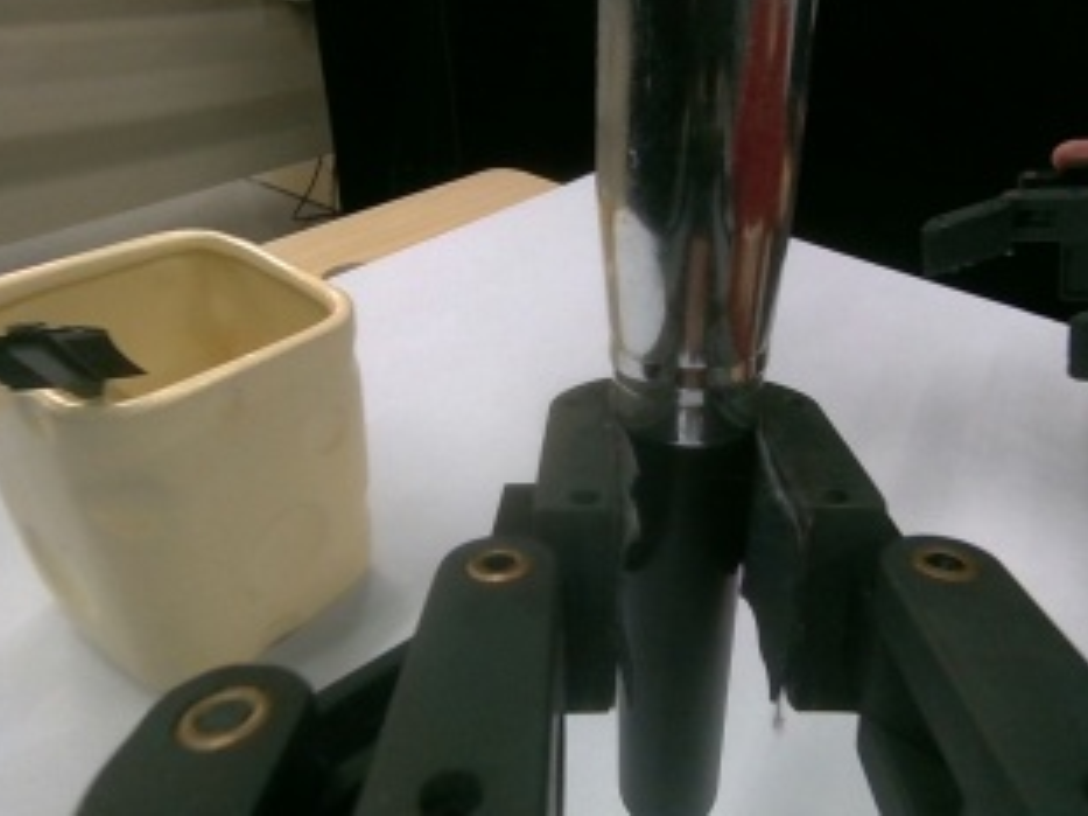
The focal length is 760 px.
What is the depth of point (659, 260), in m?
0.07
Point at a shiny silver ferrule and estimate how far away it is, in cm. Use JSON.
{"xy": [704, 36], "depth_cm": 6.8}
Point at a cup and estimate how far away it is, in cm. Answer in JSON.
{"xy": [180, 481], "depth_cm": 17.9}
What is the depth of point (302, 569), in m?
0.23
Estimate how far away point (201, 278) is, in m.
0.24
